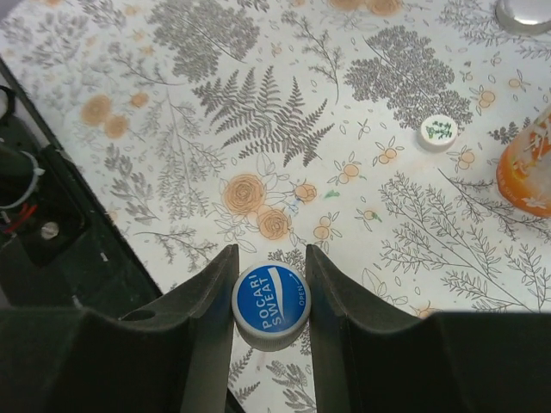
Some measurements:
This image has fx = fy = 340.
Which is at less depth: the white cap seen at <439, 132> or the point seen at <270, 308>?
The point seen at <270, 308>

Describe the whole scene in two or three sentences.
A pale surface patterned with ferns, leafy sprigs and orange flowers fills most of the view, with a small white round cap and an orange object toward the right. Two dark gripper fingers at the bottom have a blue and white cap between them. Beyond the surface's edge on the left is a dark, blurry area.

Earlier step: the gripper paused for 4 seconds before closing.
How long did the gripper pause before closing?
4 seconds

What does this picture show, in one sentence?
A dark two-fingered gripper holds a round blue cap with white lettering above a surface covered in a botanical print.

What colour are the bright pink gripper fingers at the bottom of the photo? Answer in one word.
Black

